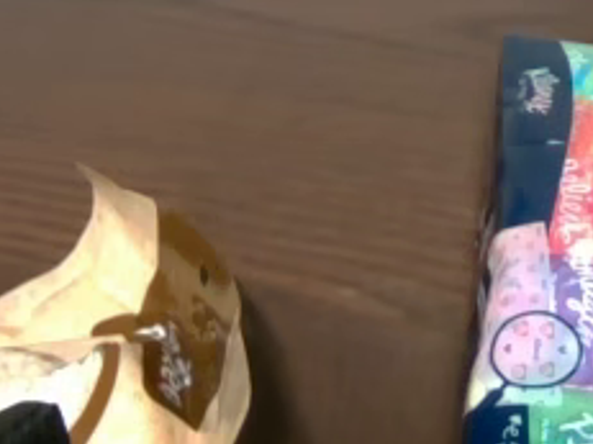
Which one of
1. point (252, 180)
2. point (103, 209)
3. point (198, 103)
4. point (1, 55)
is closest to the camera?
point (103, 209)

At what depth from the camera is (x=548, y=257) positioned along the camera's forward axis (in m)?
0.261

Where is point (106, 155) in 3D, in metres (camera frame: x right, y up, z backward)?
(-0.088, 0.033, -0.422)

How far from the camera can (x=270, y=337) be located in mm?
327

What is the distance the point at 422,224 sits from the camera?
0.372 m

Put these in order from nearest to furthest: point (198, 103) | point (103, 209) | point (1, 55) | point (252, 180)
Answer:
point (103, 209)
point (252, 180)
point (198, 103)
point (1, 55)

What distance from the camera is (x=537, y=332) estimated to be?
239 millimetres

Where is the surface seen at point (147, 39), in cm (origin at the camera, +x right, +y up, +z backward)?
(-8.4, 10.7, -50.8)

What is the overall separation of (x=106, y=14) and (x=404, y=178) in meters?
0.239

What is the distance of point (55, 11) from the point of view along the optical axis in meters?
0.538

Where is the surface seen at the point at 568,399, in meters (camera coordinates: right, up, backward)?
(0.075, -0.049, -0.224)

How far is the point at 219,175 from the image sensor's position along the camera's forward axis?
407mm

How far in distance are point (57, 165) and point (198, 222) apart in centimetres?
8.1

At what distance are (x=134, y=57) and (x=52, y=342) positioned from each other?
25.4 cm

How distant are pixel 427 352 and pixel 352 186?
4.18 inches

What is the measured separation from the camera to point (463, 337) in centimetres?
32.1

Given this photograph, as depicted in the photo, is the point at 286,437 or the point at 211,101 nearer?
the point at 286,437

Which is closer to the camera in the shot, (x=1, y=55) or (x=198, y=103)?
(x=198, y=103)

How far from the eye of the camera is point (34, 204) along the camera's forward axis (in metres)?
0.394

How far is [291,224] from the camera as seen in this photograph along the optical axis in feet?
1.235

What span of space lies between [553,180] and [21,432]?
0.766 feet

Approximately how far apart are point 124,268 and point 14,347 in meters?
0.057
